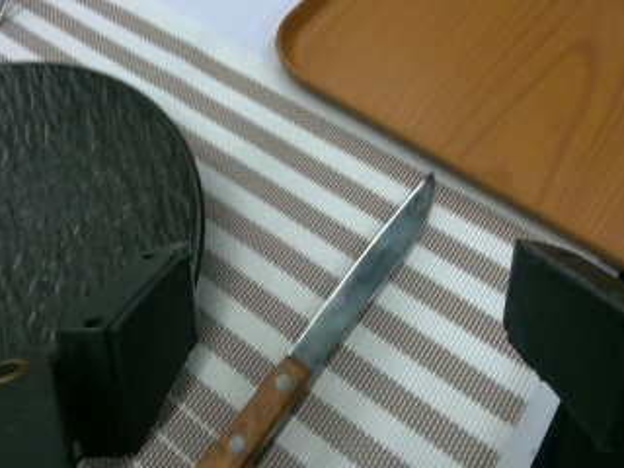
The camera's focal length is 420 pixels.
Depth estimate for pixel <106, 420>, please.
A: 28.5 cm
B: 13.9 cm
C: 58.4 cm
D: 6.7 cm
D
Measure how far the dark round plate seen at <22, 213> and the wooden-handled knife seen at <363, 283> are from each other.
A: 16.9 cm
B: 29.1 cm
A
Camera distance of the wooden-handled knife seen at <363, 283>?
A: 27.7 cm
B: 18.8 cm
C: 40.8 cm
B
